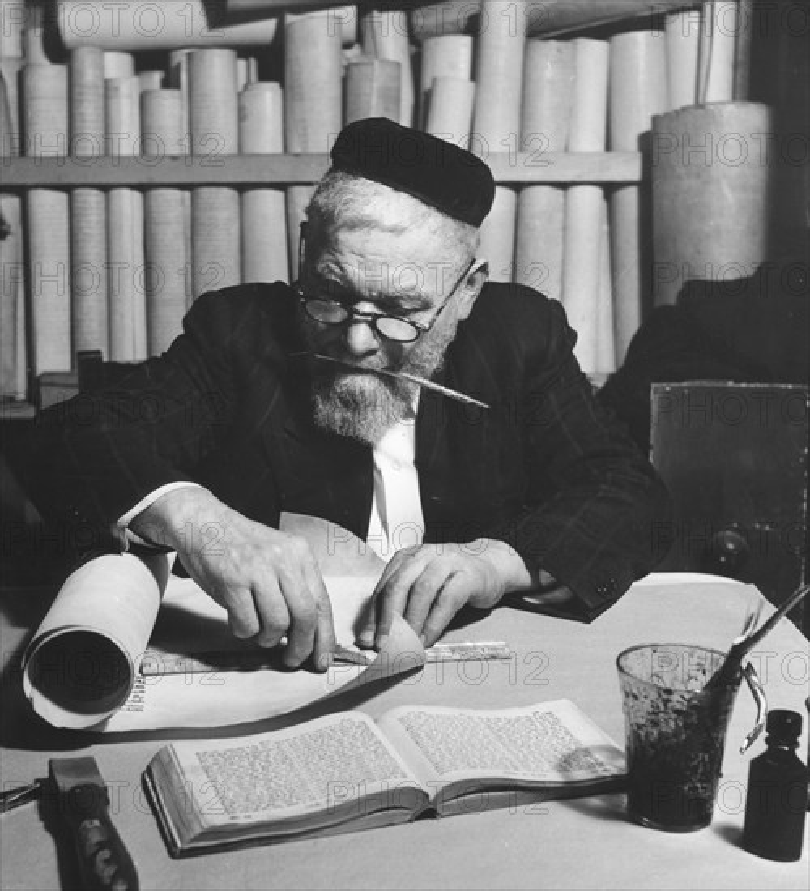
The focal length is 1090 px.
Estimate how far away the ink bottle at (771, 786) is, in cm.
85.7
